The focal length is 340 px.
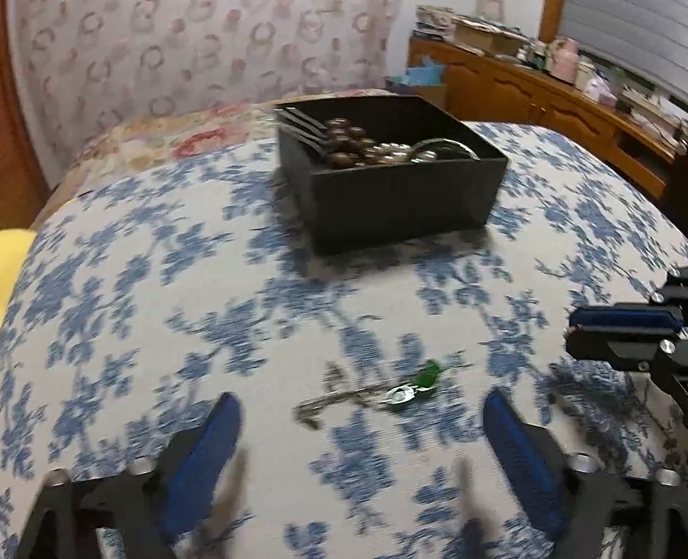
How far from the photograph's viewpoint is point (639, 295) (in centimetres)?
19.0

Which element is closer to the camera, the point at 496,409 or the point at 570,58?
the point at 496,409

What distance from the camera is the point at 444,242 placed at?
0.710 ft

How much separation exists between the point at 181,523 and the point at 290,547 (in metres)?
0.059

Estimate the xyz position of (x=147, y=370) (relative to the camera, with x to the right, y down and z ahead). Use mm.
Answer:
(-100, 44, 147)

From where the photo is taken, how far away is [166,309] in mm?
175

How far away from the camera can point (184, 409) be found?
0.135m

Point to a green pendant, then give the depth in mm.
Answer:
(407, 389), 142 mm

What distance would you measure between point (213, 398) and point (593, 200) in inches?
14.77

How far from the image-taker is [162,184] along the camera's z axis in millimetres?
268

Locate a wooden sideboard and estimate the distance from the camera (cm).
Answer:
[556, 109], 113.7 cm

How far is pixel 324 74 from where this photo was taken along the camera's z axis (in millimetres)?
1871

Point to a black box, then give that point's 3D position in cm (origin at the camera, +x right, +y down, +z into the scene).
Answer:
[390,186], at (2.4, -5.0, 17.8)

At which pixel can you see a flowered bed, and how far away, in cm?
(186, 137), 105.2 cm

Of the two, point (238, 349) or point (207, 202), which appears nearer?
point (238, 349)

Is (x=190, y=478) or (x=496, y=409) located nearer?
(x=190, y=478)

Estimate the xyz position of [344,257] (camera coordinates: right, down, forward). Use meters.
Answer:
(0.000, -0.013, 0.203)

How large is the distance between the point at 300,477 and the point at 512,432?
83 mm

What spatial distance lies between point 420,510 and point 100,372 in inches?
6.72

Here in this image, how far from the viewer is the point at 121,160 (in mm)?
901

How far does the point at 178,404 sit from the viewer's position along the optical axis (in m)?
0.137
